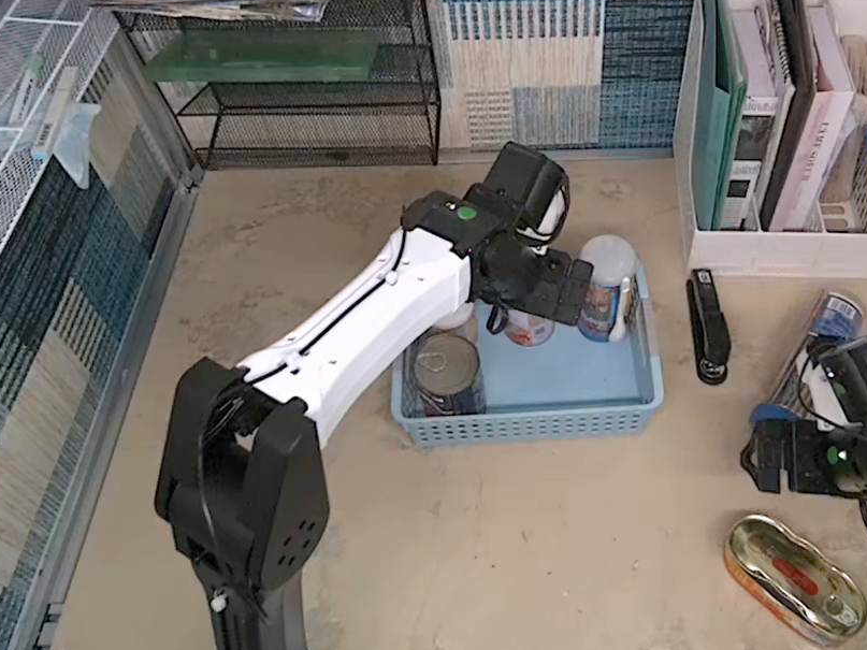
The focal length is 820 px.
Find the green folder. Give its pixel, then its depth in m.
(720, 84), 0.864 m
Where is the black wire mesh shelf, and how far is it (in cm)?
(388, 118), 121.4 cm
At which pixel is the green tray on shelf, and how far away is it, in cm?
(284, 54), 107.3 cm
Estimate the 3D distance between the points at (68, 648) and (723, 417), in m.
0.733
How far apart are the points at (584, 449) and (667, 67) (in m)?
0.551
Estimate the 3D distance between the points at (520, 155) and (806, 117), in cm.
36.1
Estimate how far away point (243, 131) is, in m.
1.215
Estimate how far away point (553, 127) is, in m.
1.241
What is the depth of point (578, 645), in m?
0.814
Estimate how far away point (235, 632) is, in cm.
55.9
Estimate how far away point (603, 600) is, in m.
0.840
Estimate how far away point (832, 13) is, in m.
1.030
